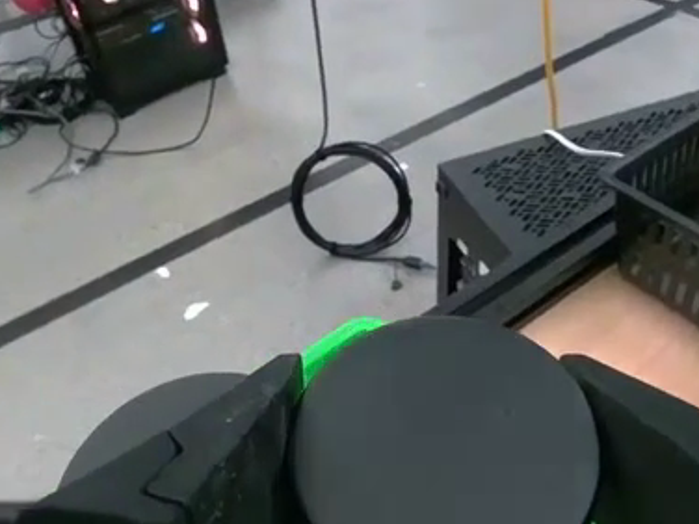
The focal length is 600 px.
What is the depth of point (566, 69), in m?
2.107
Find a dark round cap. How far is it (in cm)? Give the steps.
Pixel: (443, 445)
Opposite edges: (294, 457), (599, 457)
Apparent size = 599 − 294 = 305 px
True size ≈ 4.3 cm
Depth = focal length × true size / apparent size = 600 × 4.3 / 305 = 8.5 cm
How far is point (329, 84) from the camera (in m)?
2.137
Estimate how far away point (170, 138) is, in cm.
193.7
